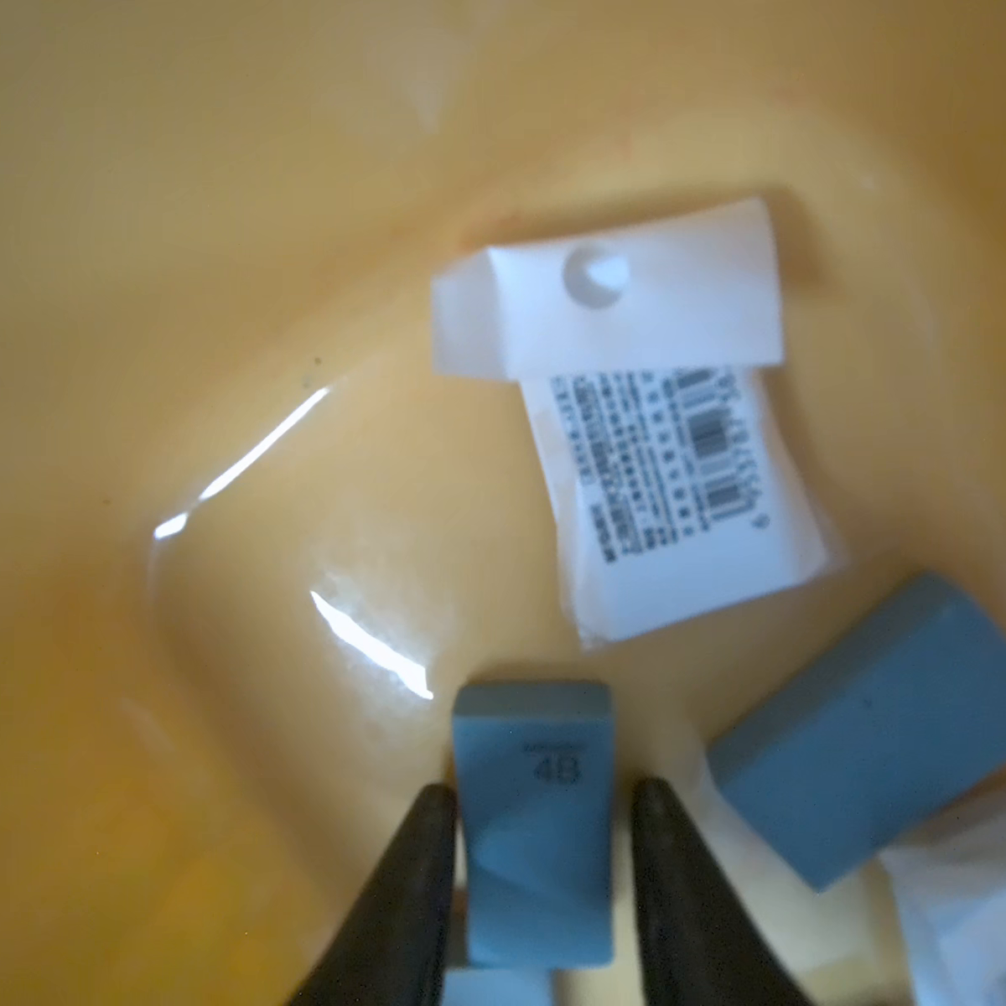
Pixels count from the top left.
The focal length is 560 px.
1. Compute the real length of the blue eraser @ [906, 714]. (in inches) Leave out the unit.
1.7
